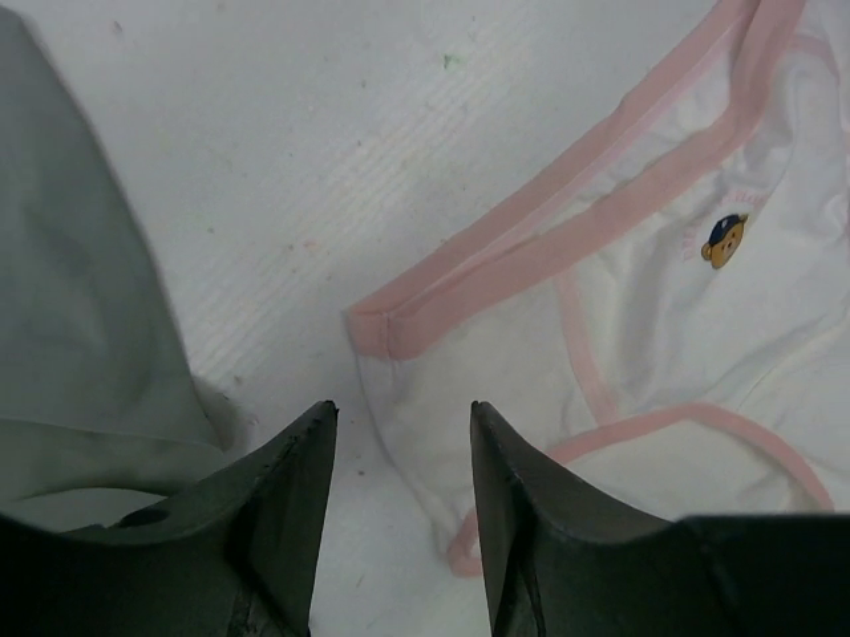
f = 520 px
### The underwear at x=647, y=305 left of the gripper?
Nope.

### sideways move needed to align with the small bear badge at x=727, y=232?
Something like 5.1 inches right.

### Is the grey cloth at x=101, y=412 further left than the gripper is?
Yep.

### Looking down the gripper's axis, how far ahead of the tips is the underwear at x=647, y=305?
Approx. 2.5 inches.

### how far till the fingertips are even with the small bear badge at x=727, y=232
3.4 inches along the approach axis.

